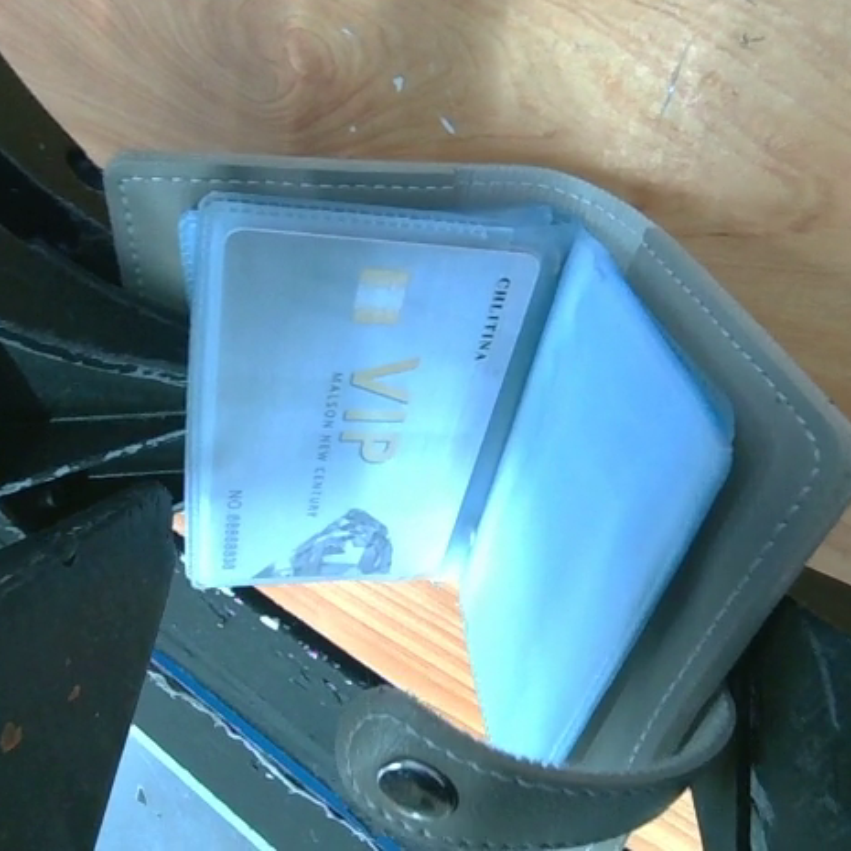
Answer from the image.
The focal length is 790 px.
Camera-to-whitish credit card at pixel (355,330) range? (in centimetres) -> 13.4
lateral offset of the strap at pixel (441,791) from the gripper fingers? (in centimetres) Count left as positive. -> -0.7
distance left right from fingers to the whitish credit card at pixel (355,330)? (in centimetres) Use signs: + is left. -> 0.8
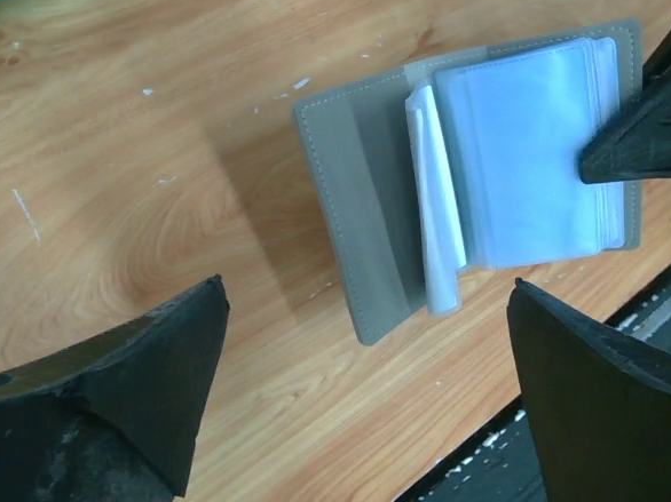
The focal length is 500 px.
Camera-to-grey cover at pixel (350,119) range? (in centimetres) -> 19.4
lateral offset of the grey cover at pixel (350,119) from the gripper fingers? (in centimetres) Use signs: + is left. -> 0.7
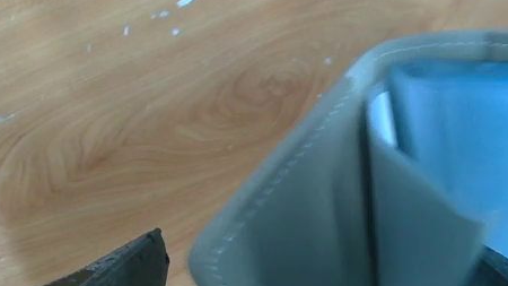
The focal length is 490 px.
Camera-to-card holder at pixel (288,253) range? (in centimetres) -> 9.9
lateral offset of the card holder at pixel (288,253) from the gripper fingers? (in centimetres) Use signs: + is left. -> 0.3
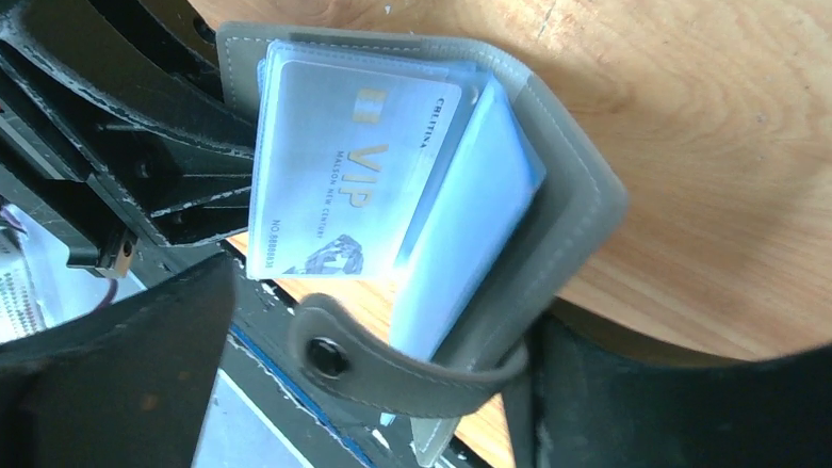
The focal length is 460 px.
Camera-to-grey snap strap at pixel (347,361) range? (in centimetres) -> 8.2
